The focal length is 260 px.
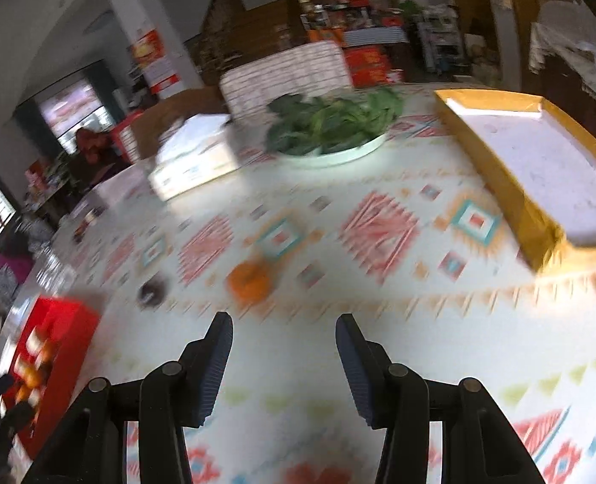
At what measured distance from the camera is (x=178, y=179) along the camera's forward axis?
0.37m

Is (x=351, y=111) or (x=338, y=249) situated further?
(x=351, y=111)

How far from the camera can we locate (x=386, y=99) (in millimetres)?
268

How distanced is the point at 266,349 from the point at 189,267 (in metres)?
0.14

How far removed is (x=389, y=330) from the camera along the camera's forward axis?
0.512 feet

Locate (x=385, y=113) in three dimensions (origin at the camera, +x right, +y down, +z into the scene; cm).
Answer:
(10.8, -15.6, 27.7)

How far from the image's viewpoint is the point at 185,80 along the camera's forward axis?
205.5 cm

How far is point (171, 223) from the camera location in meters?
0.34

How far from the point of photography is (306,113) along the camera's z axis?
0.31 meters

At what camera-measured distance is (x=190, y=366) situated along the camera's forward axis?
7.2 cm

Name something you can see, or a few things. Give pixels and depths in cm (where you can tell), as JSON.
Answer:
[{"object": "orange", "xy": [250, 282], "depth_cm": 18.8}, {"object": "greens", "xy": [329, 128], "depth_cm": 27.1}, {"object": "red tray", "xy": [61, 341]}, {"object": "yellow tray", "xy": [495, 178], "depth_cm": 18.6}, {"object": "dark fruit", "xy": [152, 292], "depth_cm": 22.5}]

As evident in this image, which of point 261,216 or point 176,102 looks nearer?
point 261,216

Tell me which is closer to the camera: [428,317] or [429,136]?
[428,317]

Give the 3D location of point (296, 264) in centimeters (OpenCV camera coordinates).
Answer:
(-0.1, 1.9, 22.0)

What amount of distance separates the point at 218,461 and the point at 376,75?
2.27m

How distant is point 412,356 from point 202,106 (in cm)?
93.5

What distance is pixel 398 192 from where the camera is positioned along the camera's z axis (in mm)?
243

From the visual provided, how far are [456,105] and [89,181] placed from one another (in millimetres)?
3907
